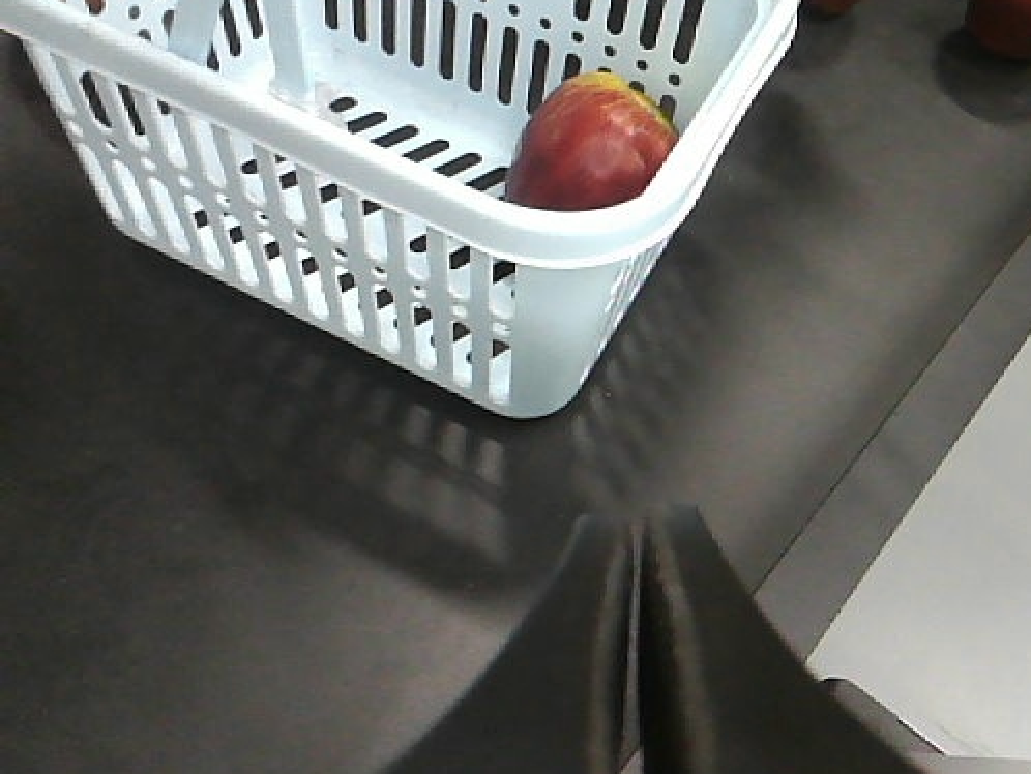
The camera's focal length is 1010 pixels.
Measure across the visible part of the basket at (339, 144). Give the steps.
Physical span ≈ 23.3 cm
Endpoints: (73, 144), (725, 144)
Span in the image = 725 - 73 = 652 px
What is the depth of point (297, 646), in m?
0.36
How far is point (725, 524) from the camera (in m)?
0.40
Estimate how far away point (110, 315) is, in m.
0.42
